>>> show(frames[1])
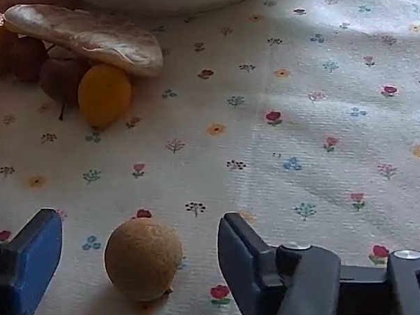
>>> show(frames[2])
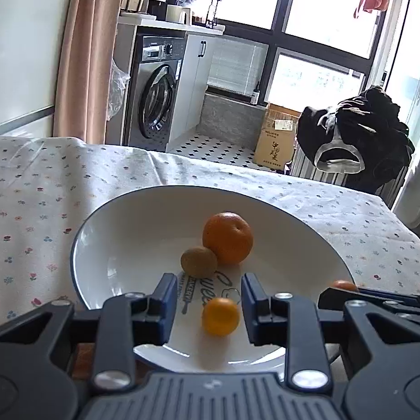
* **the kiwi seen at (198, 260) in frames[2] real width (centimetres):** 2.8
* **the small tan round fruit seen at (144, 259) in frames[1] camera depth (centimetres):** 15.7
